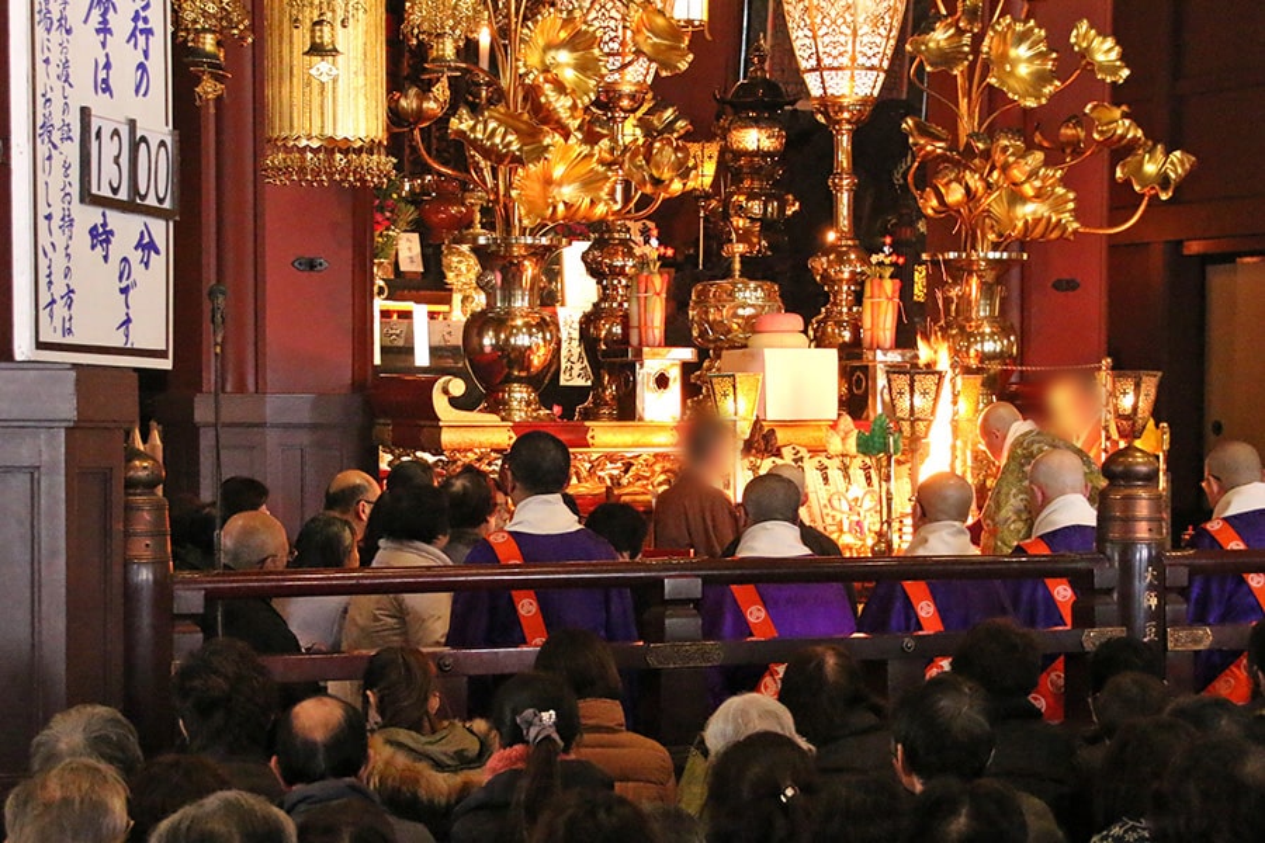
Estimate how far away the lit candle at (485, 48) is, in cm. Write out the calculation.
Edges: (486, 25), (486, 70)
Actual size ≈ 22.2 cm
Size in pixels = 70 − 25 = 45 px
Focal length ≈ 4170 px
Distance from the camera = focal length × actual size ÷ size in pixels = 4170 × 22.2 ÷ 45 = 2057.2 cm
